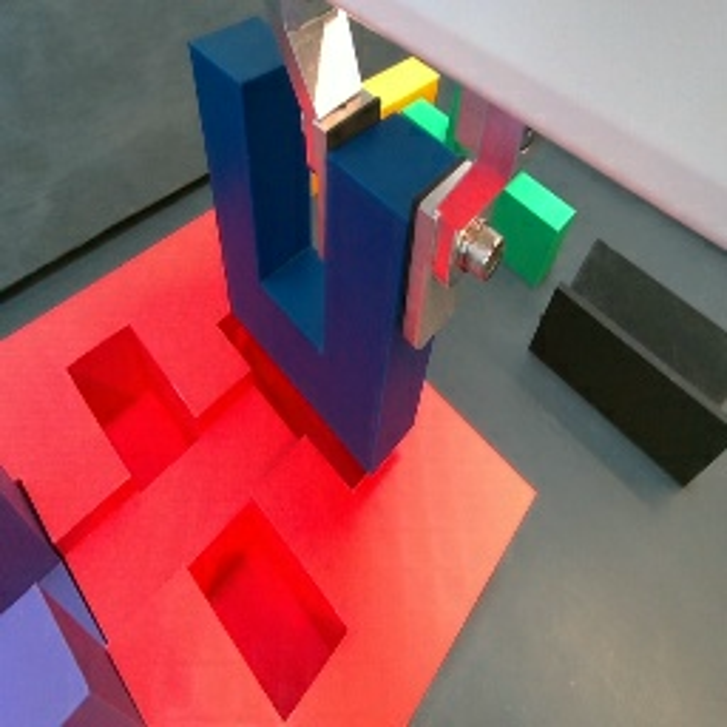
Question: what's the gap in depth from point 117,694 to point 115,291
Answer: 0.106 m

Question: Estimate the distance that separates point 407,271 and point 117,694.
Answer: 0.135 m

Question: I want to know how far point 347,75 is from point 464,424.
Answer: 0.144 m

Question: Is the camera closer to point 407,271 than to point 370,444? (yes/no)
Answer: yes

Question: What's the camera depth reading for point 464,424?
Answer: 0.228 m

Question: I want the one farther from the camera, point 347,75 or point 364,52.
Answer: point 364,52

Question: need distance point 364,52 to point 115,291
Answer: 0.359 m

